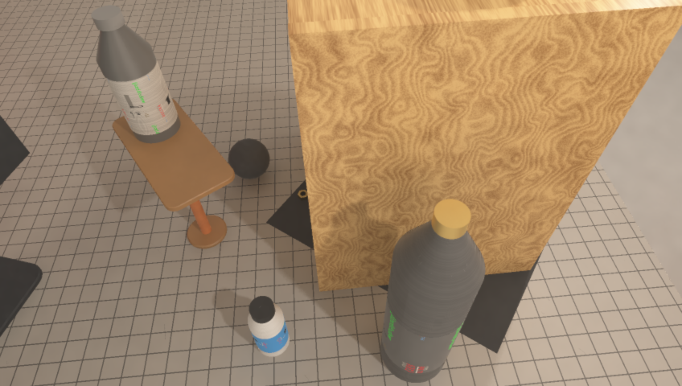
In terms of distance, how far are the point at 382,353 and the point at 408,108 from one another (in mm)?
343

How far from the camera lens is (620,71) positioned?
15.87 inches

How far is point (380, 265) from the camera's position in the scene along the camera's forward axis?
0.630 m

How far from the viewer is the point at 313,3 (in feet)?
1.216

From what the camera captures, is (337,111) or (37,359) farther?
(37,359)

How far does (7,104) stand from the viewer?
95.7 cm

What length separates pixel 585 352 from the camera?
1.998 ft

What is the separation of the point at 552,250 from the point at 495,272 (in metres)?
0.106

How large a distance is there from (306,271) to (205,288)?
152mm

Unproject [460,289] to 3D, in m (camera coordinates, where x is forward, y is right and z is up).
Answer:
(0.403, 0.106, -0.085)

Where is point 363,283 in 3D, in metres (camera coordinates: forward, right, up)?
(0.665, 0.032, -0.132)

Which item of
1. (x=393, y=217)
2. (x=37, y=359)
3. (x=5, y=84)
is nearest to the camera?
(x=393, y=217)

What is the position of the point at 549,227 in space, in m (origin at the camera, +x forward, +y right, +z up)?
(0.598, 0.275, -0.046)

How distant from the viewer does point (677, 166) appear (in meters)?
1.759

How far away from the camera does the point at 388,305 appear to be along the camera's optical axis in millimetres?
495

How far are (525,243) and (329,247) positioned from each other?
0.890ft

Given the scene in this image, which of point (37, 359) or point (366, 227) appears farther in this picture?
point (37, 359)

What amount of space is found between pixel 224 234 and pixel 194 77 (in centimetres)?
44.2

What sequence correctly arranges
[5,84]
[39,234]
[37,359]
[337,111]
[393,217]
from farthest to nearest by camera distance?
[5,84] > [39,234] > [37,359] > [393,217] > [337,111]

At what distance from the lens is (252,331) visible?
1.838ft

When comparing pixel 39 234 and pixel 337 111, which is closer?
pixel 337 111

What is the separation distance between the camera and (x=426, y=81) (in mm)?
390

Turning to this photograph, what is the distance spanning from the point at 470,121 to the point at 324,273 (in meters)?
0.304
